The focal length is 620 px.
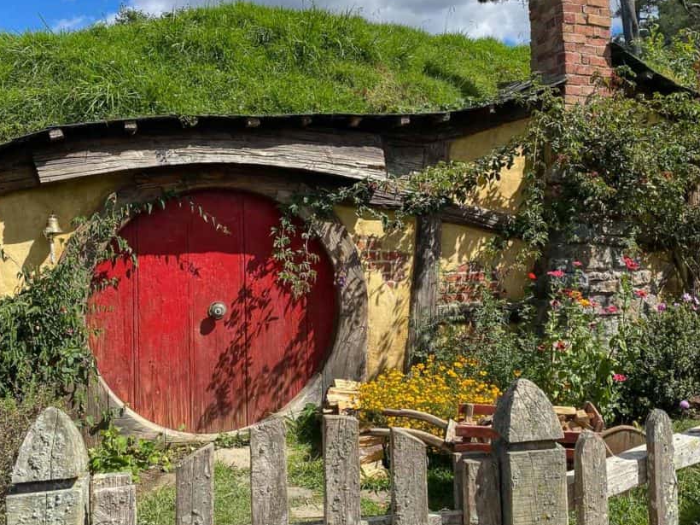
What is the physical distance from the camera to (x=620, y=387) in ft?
16.5

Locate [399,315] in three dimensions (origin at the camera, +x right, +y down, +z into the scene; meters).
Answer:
(0.48, 0.50, 5.94)

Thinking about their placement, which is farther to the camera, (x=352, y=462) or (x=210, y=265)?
(x=210, y=265)

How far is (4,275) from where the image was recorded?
5.02 metres

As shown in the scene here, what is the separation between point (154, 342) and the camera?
5445mm

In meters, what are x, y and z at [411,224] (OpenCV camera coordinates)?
(0.59, -0.37, 5.93)

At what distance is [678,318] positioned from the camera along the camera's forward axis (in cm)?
529

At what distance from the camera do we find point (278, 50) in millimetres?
8858

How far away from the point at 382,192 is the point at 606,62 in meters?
2.77

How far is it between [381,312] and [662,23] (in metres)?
16.9

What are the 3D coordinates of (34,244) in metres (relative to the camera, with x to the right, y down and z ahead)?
(-2.50, -0.15, 5.07)

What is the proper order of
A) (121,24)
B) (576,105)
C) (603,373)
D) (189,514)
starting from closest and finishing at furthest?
1. (189,514)
2. (603,373)
3. (576,105)
4. (121,24)

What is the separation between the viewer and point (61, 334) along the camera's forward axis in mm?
4856

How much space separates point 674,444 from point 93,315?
14.4ft

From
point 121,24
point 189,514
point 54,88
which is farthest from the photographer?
point 121,24

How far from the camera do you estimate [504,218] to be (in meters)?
6.13

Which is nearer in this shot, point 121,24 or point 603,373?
point 603,373

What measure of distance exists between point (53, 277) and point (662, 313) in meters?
5.15

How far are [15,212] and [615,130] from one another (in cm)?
529

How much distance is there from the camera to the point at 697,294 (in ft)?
22.0

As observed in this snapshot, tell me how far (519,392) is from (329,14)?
920 cm

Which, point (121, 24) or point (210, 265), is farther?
point (121, 24)

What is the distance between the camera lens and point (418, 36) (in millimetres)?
10761
